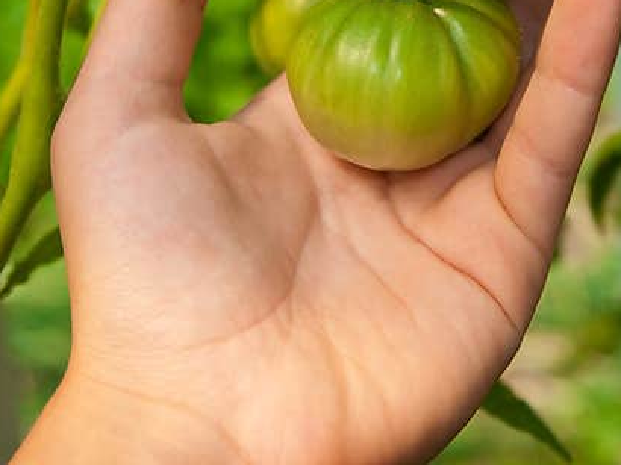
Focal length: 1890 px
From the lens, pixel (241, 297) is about 16 inches away.
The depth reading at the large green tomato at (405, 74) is 15 inches.
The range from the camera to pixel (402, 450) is 16 inches.
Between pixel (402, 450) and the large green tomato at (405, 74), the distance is 3 inches.
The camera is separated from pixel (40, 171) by 16 inches.
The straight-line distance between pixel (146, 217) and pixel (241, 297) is 1 inch.
